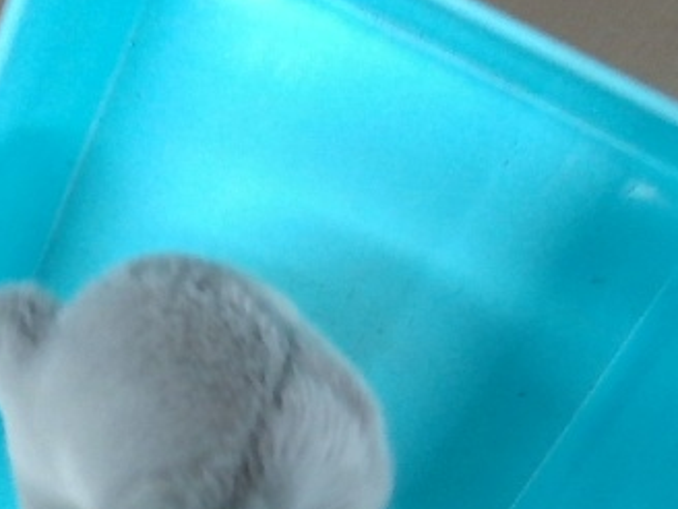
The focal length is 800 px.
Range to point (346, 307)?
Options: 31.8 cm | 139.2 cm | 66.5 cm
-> 31.8 cm
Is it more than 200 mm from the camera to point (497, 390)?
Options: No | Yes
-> Yes
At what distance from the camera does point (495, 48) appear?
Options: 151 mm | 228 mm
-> 228 mm
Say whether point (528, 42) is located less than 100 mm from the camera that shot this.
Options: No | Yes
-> No
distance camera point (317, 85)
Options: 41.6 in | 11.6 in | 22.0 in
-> 11.6 in
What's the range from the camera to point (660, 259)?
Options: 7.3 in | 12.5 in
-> 12.5 in
